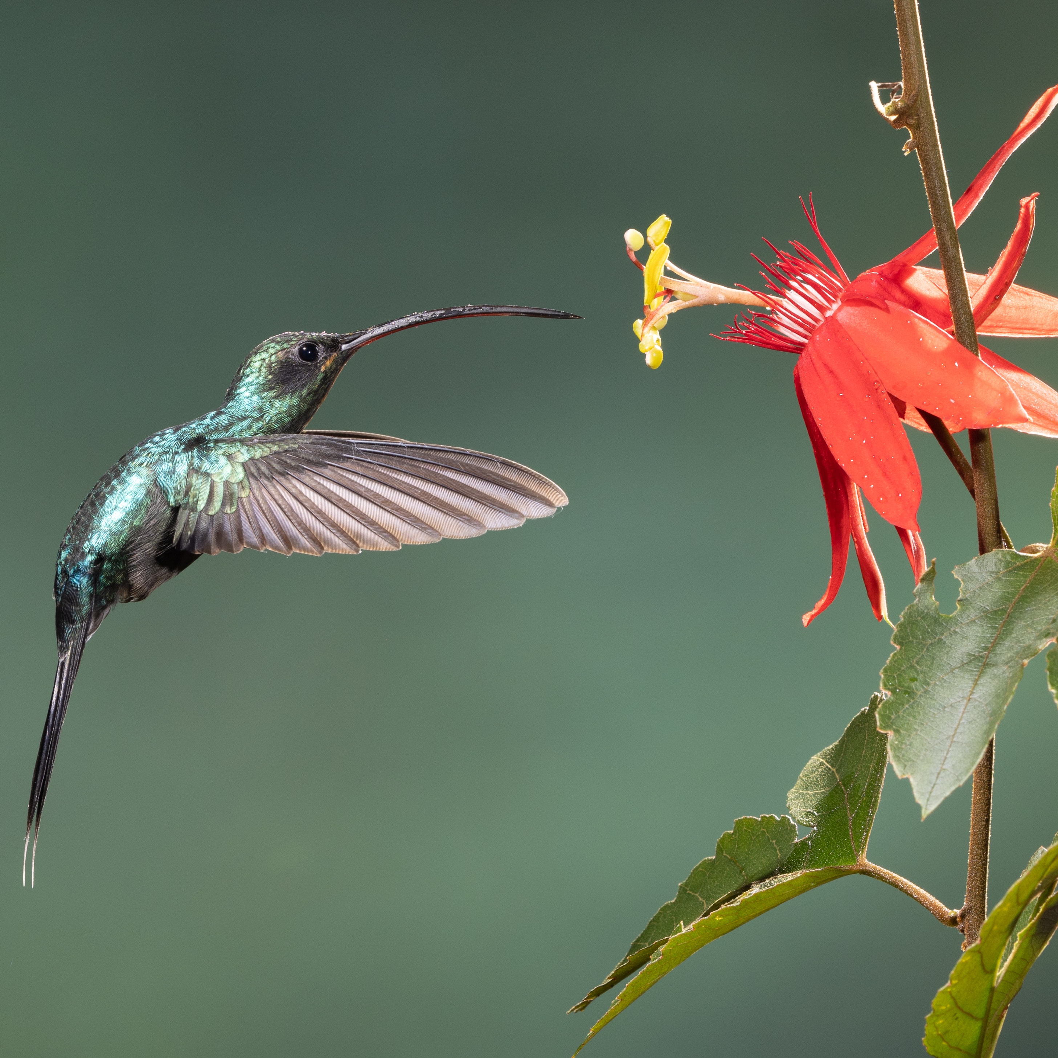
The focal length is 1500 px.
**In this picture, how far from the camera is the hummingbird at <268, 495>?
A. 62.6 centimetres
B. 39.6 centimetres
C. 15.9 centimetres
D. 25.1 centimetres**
D. 25.1 centimetres

